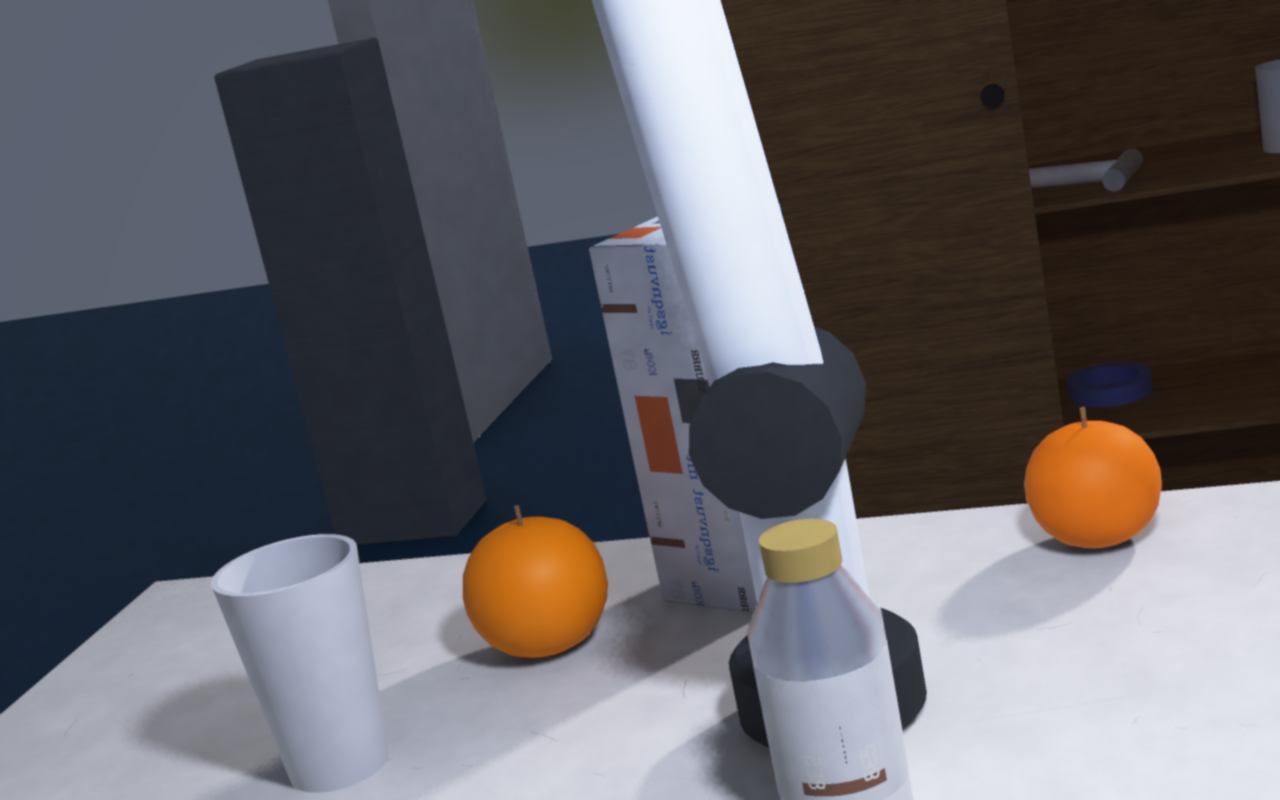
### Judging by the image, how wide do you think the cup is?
around 5.5cm

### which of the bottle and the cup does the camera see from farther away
the cup

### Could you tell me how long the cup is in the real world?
around 11.7cm

